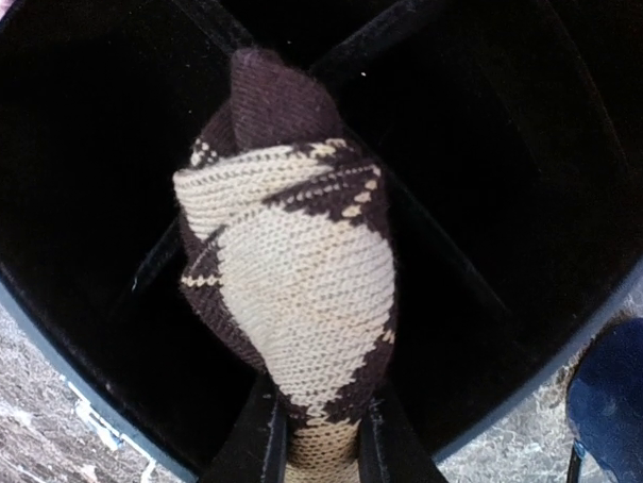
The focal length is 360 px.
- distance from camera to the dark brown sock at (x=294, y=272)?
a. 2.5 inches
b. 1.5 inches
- a
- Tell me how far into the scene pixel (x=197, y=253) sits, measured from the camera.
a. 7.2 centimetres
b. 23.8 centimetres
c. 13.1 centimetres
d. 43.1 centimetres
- a
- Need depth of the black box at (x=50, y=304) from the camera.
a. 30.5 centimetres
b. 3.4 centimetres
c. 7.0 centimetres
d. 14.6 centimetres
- c
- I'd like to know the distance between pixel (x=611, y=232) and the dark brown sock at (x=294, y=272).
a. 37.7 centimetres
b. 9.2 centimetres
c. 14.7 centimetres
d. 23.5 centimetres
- b
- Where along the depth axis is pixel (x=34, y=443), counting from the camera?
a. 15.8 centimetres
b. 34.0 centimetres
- a
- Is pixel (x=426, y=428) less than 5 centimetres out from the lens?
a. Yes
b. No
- b
